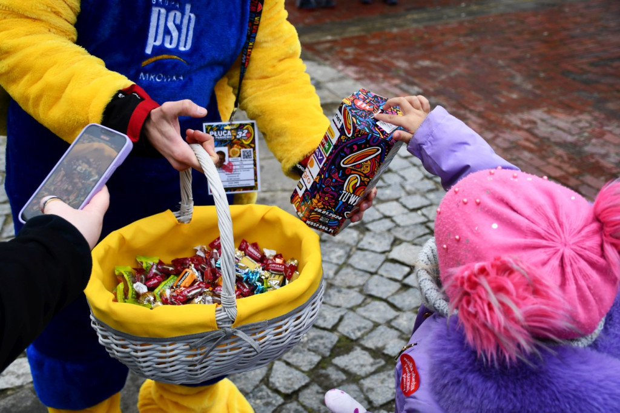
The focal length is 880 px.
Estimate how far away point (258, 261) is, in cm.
125.0
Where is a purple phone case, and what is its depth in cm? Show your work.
Pixel: (103, 175)
Opposite edges: (18, 215), (129, 139)
Size in the image = √((129 − 18)² + (215 − 139)²) = 135 px
Physical size ≈ 16.2 cm
Distance from the camera = focal length × physical size ÷ size in the image = 880 × 16.2 ÷ 135 = 105.6 cm
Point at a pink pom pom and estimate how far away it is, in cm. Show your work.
Pixel: (506, 308)
Opposite edges: (446, 284), (565, 329)
Size in the image = √((565 − 446)² + (329 − 284)²) = 127 px
Physical size ≈ 12.9 cm
Distance from the camera = focal length × physical size ÷ size in the image = 880 × 12.9 ÷ 127 = 89.4 cm
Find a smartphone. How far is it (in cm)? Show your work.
Pixel: (82, 169)
Opposite edges: (21, 221), (122, 133)
Size in the image = √((122 − 21)² + (221 − 133)²) = 134 px
Physical size ≈ 16.0 cm
Distance from the camera = focal length × physical size ÷ size in the image = 880 × 16.0 ÷ 134 = 105.1 cm
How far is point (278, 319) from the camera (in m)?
1.071
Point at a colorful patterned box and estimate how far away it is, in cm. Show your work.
Pixel: (345, 163)
Opposite edges: (313, 227), (380, 96)
Size in the image = √((380 − 313)² + (227 − 96)²) = 147 px
Physical size ≈ 19.4 cm
Distance from the camera = focal length × physical size ÷ size in the image = 880 × 19.4 ÷ 147 = 116.1 cm
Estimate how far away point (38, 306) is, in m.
0.866
